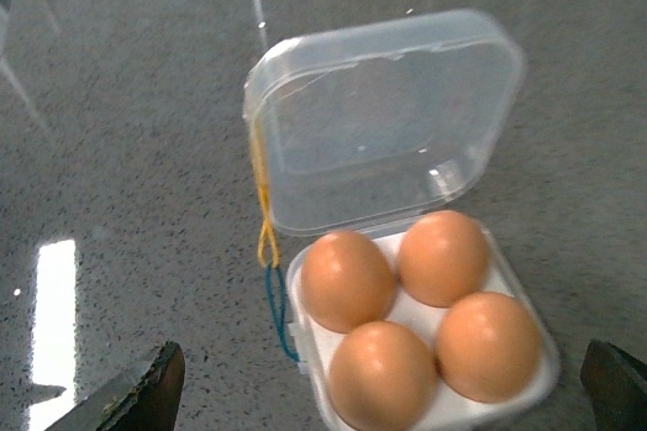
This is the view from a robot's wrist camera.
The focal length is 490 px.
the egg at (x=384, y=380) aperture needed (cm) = 3.9
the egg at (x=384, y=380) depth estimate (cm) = 17.8
